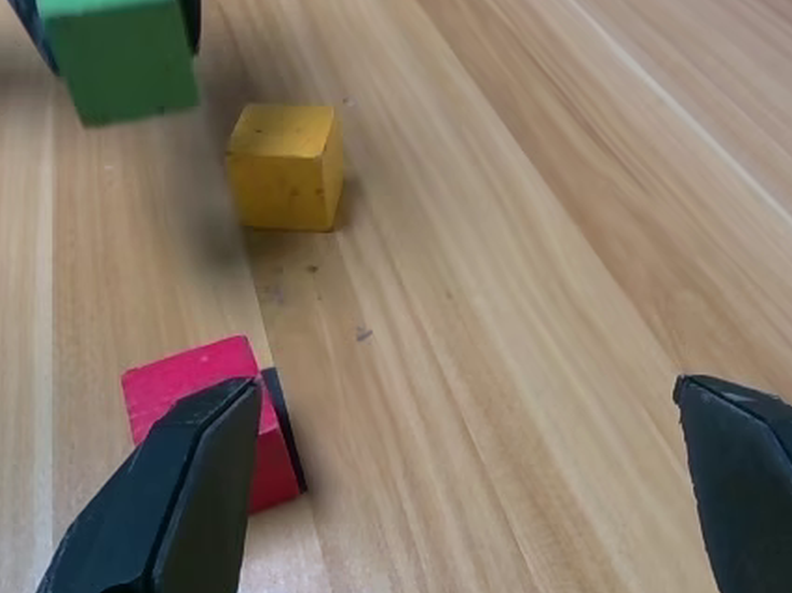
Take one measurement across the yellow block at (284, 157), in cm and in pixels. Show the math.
Actual size ~ 5.0 cm
Edges: (284, 107), (284, 228)
Size in the image = 228 - 107 = 121 px
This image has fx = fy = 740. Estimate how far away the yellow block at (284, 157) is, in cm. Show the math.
Distance = focal length * actual size / size in the image = 740 * 5.0 / 121 = 30.6 cm
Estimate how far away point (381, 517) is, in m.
0.230
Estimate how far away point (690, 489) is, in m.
0.232
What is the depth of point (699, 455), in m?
0.114
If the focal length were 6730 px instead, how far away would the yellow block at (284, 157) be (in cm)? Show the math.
Distance = focal length * actual size / size in the image = 6730 * 5.0 / 121 = 278.1 cm
